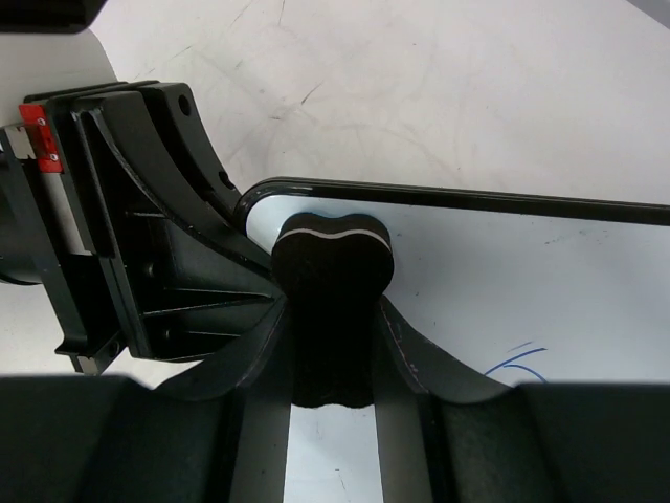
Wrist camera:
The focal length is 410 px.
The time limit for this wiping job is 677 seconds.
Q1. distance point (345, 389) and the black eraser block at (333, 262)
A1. 50 mm

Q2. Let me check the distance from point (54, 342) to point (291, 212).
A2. 279 mm

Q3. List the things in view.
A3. A black eraser, a dark-edged whiteboard with blue marks, a black mechanical part with a red piece, gripper fingers and a scuffed pale surface are in view.

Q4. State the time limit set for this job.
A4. The time limit for this job is 677 seconds.

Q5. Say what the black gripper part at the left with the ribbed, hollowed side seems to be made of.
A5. Black plastic or painted metal

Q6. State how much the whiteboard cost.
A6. Can't tell from the photo

